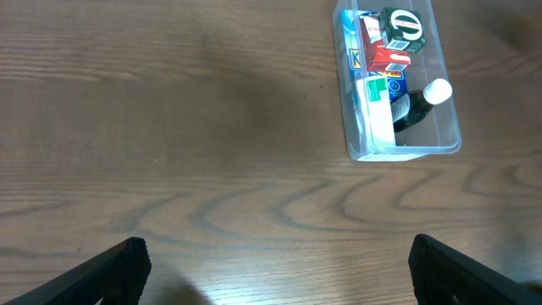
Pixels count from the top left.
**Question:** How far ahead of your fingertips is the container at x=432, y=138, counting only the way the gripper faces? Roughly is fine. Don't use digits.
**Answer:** thirty centimetres

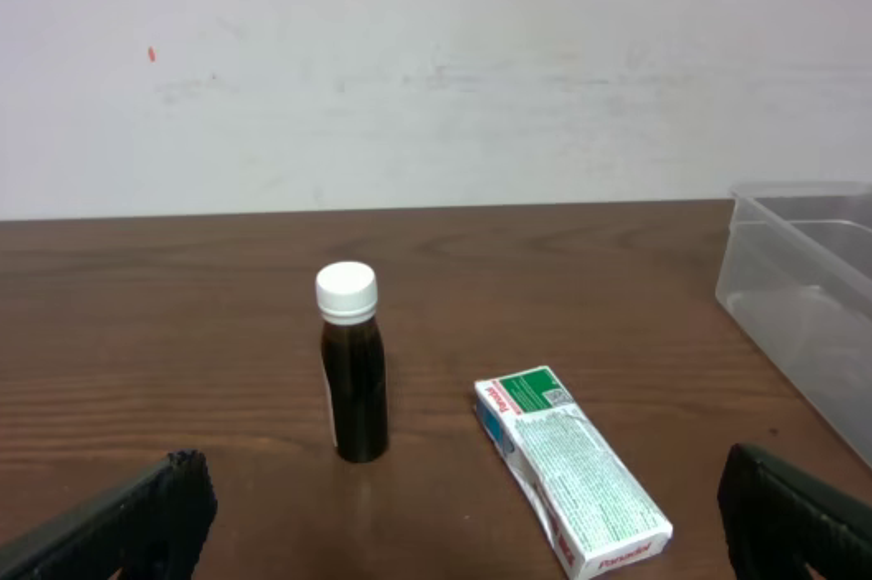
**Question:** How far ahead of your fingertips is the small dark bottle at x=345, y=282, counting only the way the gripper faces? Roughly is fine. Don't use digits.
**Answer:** sixteen centimetres

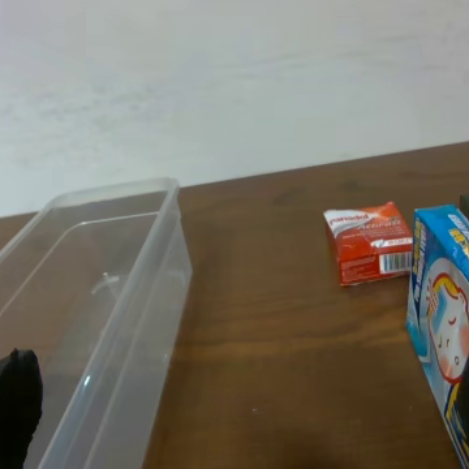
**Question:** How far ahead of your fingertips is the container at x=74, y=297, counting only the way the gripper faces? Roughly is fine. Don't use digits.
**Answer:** twenty-seven centimetres

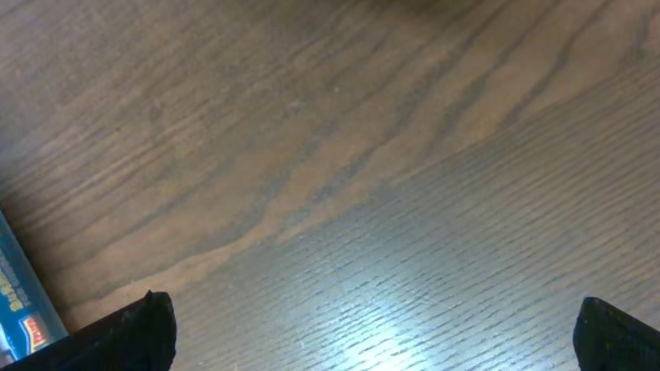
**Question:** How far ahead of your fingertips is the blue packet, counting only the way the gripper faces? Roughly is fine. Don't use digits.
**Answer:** eleven centimetres

